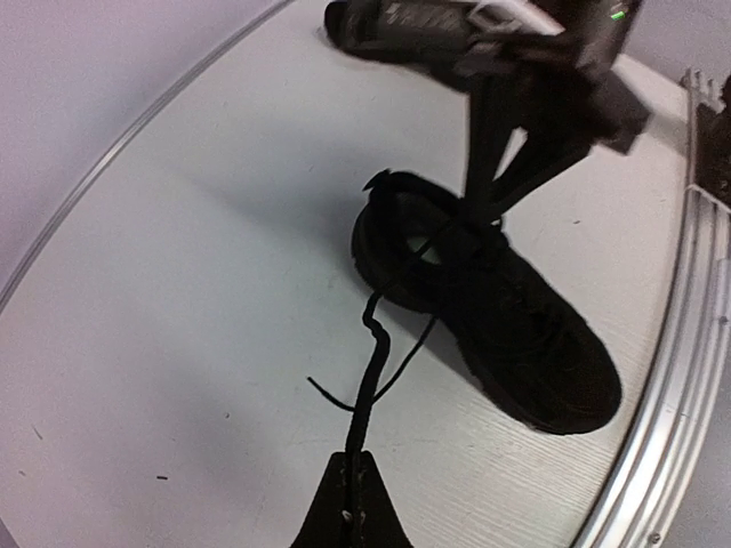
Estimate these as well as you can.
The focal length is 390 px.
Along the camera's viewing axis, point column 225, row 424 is 0.32 meters out.
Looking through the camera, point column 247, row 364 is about 0.34 meters away.
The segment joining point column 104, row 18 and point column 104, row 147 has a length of 0.20 meters.
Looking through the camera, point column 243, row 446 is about 0.31 meters away.
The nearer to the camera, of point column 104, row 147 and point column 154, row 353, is point column 154, row 353.
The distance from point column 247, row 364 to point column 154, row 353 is 0.10 meters.
